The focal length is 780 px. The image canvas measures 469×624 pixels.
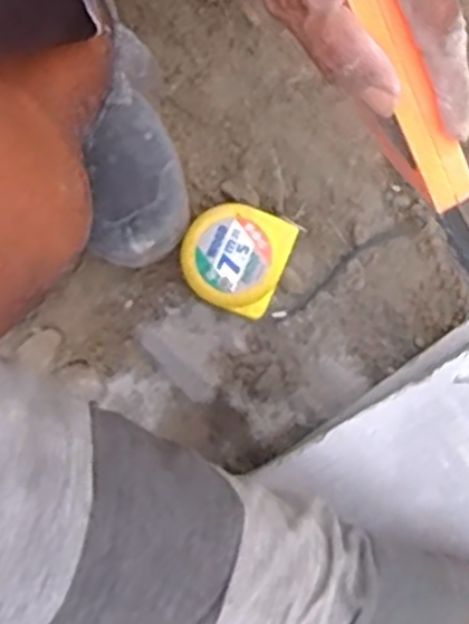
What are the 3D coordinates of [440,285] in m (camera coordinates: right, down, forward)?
(0.158, -0.021, 0.584)

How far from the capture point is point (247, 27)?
1.890 ft

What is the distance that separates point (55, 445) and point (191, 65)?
365 mm

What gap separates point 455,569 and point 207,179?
0.338 m

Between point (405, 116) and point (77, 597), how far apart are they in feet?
0.713

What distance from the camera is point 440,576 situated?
0.379 meters

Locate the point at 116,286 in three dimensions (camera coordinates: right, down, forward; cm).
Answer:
(-8.5, -2.2, 60.4)

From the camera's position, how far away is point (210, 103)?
1.959 ft

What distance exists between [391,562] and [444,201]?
167mm

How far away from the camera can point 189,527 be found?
1.071 ft

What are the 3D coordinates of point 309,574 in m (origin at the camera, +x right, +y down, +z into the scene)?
(0.034, 0.108, 0.349)

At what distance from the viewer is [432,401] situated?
44.1cm

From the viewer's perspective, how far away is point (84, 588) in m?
0.306

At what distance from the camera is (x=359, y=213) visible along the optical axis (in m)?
0.592

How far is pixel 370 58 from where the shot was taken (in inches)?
11.16

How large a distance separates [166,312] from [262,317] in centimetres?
7.2

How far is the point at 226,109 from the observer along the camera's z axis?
0.598 metres

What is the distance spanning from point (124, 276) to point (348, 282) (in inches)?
6.64
